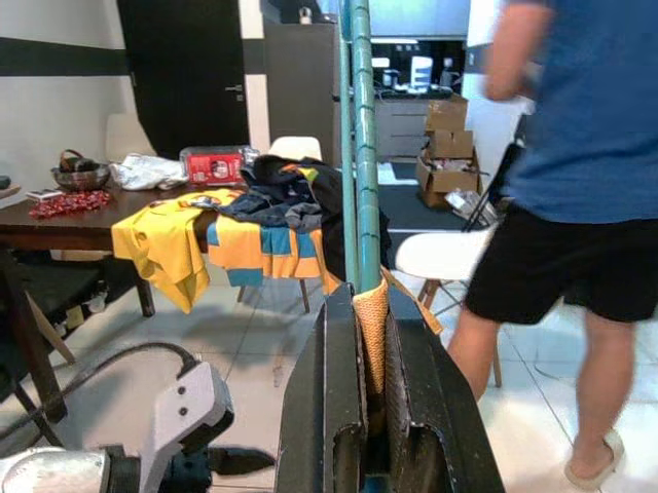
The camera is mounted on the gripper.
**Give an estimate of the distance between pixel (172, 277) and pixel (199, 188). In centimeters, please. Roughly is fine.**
~38 centimeters.

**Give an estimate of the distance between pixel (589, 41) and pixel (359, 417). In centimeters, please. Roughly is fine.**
~76 centimeters.

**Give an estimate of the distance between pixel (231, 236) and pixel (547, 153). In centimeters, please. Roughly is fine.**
~68 centimeters.

